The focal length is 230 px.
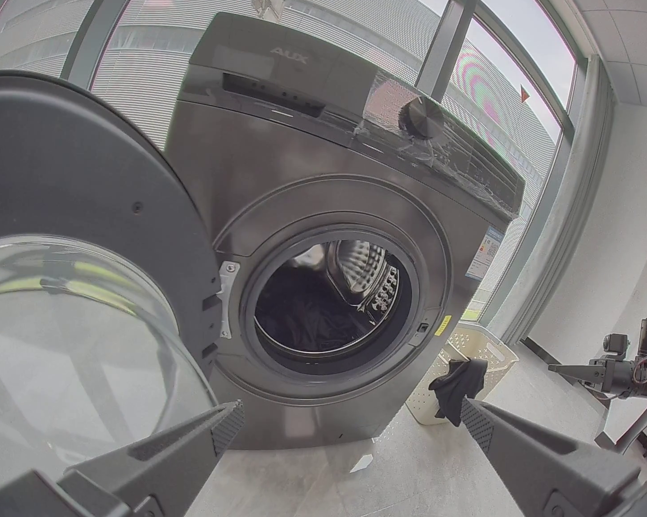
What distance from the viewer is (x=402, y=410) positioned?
743 mm

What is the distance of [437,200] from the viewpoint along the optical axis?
0.33 meters

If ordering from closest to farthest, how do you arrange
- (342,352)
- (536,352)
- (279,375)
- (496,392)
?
(279,375) → (342,352) → (496,392) → (536,352)

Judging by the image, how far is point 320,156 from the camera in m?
0.28

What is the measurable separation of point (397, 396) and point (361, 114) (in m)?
0.61

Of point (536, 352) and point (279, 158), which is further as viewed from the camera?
point (536, 352)

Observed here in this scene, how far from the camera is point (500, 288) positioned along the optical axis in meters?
1.65

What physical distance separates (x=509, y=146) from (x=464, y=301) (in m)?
1.52

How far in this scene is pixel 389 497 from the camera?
41.0 cm

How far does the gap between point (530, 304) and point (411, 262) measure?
193.1cm

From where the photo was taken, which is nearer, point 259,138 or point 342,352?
point 259,138

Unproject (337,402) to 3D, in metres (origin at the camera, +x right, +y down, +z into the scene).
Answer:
(0.027, 0.325, 0.462)

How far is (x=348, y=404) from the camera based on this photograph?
18.71 inches

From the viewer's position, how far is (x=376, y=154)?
0.28 m

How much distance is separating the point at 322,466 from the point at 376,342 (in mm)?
405

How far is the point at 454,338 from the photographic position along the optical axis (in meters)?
0.85

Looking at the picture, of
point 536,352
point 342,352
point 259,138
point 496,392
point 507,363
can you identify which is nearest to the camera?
point 259,138

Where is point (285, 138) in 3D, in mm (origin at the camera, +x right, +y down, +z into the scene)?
(-46, -141, 259)

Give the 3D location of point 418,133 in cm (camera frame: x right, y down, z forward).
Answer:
(11.8, -16.5, 26.8)

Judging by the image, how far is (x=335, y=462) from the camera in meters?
0.50

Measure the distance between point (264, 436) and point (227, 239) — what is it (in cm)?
48.5

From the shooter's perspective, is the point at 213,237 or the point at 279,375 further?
the point at 279,375

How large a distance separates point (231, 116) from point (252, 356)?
0.35 meters
